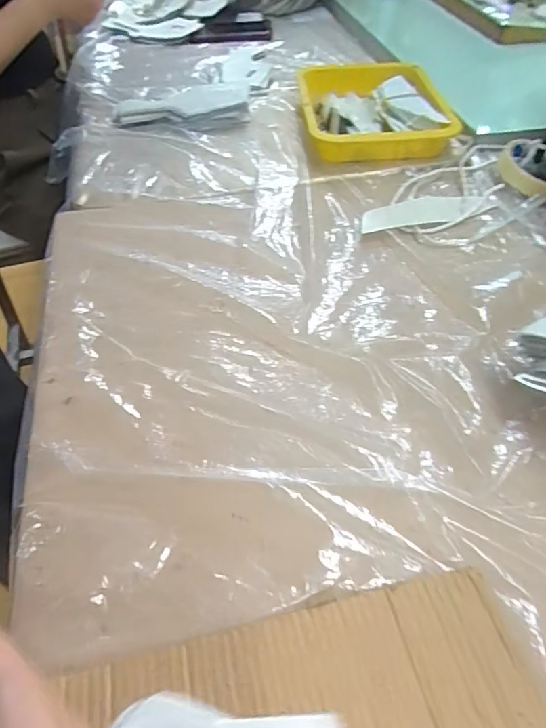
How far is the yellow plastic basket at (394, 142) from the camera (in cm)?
71.2
